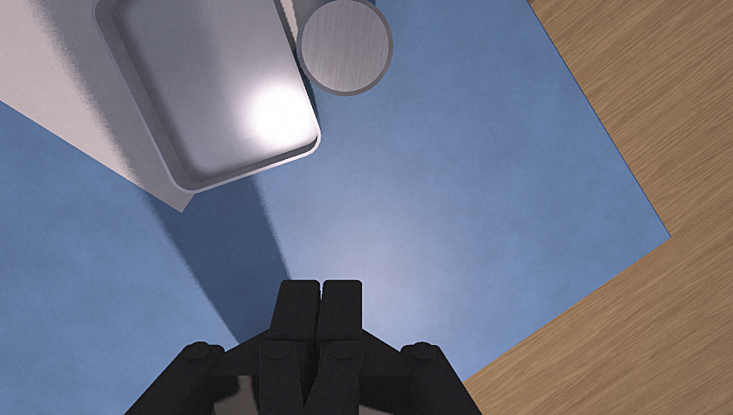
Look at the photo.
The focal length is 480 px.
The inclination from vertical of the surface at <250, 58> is 90°.
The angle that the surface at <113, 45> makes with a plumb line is 0°.
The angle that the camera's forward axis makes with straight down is 20°.
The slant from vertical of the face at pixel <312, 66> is 89°.
